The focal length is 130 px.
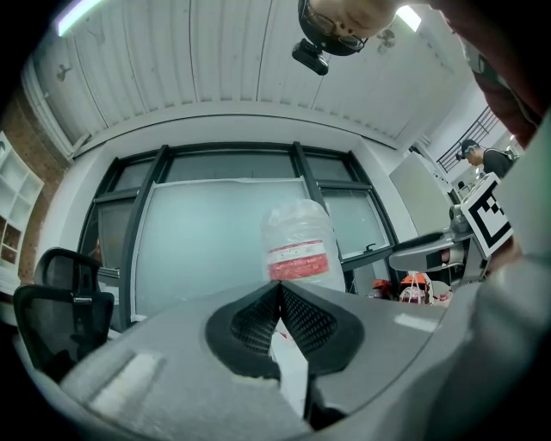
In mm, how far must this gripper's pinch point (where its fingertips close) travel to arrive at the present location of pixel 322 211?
366

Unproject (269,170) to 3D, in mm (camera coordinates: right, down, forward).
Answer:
(-100, -575, 1509)

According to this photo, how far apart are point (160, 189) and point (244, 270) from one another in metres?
1.16

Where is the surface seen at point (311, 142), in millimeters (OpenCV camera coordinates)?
(460, -1022, 1588)

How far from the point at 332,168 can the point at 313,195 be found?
2.907 feet

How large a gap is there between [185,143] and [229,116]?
0.65m

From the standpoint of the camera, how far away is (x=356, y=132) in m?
1.52

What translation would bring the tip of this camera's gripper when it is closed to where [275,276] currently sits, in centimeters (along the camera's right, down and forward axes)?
(-1.2, 12.3, 26.1)

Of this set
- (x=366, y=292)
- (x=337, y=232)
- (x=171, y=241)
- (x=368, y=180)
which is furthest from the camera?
(x=368, y=180)

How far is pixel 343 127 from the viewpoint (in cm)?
146.9

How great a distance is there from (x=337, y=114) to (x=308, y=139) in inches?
24.25

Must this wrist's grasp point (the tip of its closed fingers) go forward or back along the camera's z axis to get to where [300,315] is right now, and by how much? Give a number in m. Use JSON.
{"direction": "back", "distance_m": 0.030}

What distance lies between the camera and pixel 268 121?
1271 millimetres

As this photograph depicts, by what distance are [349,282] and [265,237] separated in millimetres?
1488

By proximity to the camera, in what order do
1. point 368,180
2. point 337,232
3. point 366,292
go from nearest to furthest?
point 337,232, point 366,292, point 368,180

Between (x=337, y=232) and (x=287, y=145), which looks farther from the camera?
(x=287, y=145)

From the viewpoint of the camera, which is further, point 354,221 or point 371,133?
point 371,133

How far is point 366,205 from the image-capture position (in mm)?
1420

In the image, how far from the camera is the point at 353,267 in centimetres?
97.8

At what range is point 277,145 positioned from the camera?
1.54 metres

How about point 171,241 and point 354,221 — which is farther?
point 354,221

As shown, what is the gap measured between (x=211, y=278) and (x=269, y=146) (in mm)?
1559

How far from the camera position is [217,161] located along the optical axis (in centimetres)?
142.7

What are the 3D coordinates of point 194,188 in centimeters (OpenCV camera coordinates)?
(-80.3, -28.5, 111.2)

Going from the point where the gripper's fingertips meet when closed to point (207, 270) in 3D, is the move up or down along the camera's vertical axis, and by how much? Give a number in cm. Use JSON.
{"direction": "down", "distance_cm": 34.0}

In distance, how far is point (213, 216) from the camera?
1.03 meters

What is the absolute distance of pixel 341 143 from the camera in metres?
1.63
